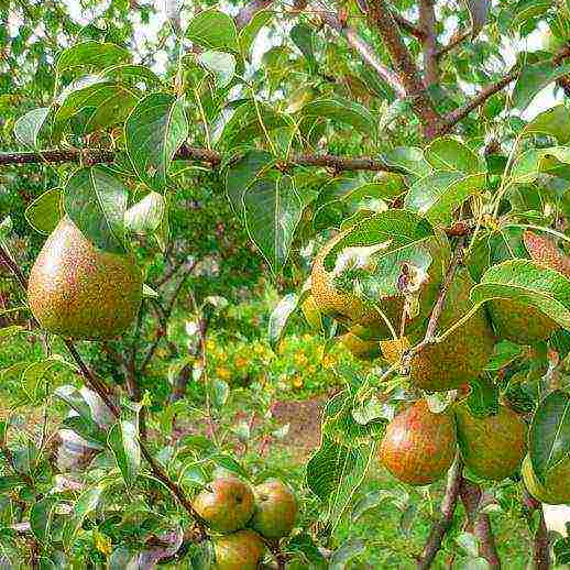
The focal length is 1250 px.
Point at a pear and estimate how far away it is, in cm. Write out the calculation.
Pixel: (83, 287)
Endpoints: (40, 251), (130, 325)
Span in the image = √((130 - 40)² + (325 - 251)²) = 117 px
True span ≈ 8.0 cm
Distance from the camera = focal length × true span / span in the image = 1250 × 8.0 / 117 = 85.5 cm
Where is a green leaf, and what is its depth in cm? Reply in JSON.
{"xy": [540, 295], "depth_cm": 66.4}
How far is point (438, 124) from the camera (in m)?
1.05
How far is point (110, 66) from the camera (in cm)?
83.0
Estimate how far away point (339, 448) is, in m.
0.83
